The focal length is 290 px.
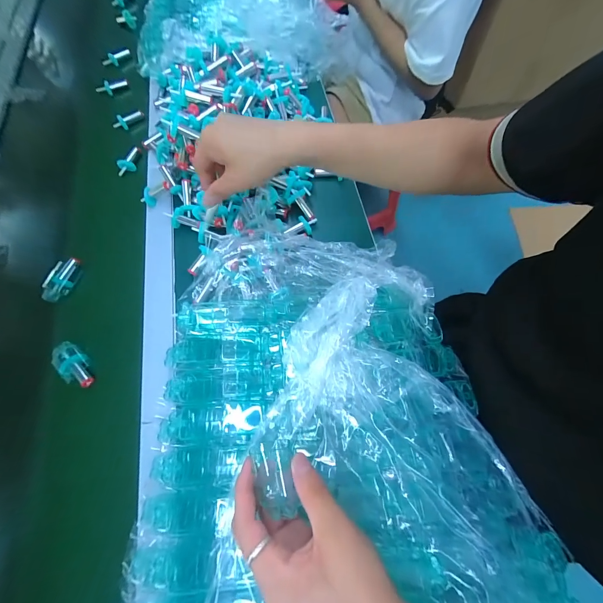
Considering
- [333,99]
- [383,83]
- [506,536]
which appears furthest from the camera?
[333,99]

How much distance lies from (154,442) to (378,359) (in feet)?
0.885

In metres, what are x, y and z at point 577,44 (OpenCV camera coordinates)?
(0.816, -0.761, 0.865)

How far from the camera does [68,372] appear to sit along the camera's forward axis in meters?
0.376

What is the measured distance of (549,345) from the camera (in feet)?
1.179

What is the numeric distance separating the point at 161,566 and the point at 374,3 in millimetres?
963

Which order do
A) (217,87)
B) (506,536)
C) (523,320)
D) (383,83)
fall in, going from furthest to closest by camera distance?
(383,83) → (217,87) → (523,320) → (506,536)

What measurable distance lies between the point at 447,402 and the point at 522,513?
122mm

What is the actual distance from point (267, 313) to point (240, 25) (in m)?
0.554

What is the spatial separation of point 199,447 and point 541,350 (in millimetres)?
420

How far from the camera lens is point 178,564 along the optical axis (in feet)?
0.903

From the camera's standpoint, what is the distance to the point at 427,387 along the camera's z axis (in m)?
0.307

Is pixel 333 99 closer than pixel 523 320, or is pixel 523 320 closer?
pixel 523 320

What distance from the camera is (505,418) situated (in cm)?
34.6

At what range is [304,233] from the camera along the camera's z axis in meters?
0.430

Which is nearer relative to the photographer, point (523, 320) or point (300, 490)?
point (300, 490)

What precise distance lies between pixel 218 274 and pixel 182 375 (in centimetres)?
13.2

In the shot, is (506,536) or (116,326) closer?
(506,536)

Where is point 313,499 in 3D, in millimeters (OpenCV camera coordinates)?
(9, 146, 216)

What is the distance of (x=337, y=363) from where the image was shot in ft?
1.045

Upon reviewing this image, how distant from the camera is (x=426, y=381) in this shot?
310 mm

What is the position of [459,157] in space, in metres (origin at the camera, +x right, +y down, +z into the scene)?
(0.174, -0.159, 0.323)

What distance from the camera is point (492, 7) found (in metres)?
0.764
